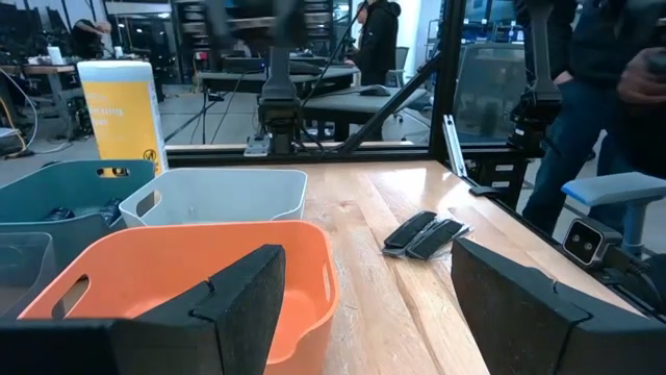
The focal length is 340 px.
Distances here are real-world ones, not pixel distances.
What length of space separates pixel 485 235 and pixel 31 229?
0.521m

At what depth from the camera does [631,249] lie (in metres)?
0.390

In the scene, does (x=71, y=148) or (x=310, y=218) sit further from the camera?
(x=71, y=148)

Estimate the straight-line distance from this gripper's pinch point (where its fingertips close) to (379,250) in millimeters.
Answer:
332

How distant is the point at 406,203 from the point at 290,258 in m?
0.289

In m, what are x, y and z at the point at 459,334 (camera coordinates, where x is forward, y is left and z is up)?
(0.305, -0.113, -0.131)

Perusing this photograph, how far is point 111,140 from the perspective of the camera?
1.859 feet

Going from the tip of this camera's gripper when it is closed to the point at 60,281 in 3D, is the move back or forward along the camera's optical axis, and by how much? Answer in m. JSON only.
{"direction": "forward", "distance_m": 0.134}

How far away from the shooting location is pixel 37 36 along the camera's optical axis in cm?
340.4

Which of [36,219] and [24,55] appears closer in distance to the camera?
[36,219]

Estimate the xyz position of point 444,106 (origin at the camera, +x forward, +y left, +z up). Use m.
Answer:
(0.749, -0.243, 0.187)

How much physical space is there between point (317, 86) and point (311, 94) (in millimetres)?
105

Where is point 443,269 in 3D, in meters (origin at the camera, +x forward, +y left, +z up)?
(0.396, -0.127, -0.092)

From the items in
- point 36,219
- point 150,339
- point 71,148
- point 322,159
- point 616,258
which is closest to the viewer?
point 150,339

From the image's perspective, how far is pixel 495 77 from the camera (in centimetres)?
185.5

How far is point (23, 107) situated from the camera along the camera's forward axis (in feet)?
11.184

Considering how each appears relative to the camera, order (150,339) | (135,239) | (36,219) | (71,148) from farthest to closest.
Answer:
1. (71,148)
2. (36,219)
3. (135,239)
4. (150,339)

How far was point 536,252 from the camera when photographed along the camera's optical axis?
1.418ft

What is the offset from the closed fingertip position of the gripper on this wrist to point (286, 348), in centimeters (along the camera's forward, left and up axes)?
(18.0, 5.2, -11.7)

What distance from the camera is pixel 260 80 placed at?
3.886ft

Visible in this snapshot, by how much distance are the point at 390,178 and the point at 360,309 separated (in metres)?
0.376

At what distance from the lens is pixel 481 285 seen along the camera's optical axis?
3.43 inches

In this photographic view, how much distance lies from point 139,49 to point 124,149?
156.04 inches

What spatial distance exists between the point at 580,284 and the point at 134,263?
0.467 m

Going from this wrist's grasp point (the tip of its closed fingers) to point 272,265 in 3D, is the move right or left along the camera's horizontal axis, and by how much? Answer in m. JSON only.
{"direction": "left", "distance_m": 0.027}

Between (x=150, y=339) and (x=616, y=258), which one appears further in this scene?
(x=616, y=258)

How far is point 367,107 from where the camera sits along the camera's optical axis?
1133 mm
